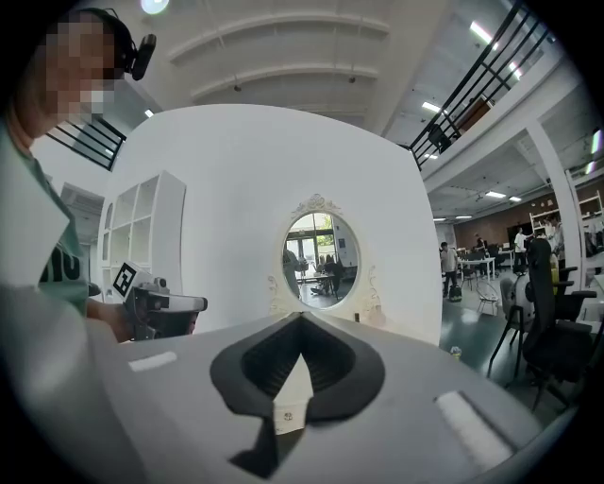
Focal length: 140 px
* **the spot at pixel column 396, row 196 depth from viewpoint:** 32.0 in
* **the spot at pixel column 190, row 317 depth from viewpoint:** 7.7 in
* **the spot at pixel column 342, row 311 depth from viewpoint:** 27.4 in
* **the spot at pixel column 183, row 216 depth from viewpoint:** 28.7 in
* **the spot at pixel column 432, row 221 depth from viewpoint:** 31.7 in
* **the spot at pixel column 291, row 129 depth from viewpoint:** 33.3 in
* **measured depth of the spot at pixel column 312, row 200:** 30.1 in
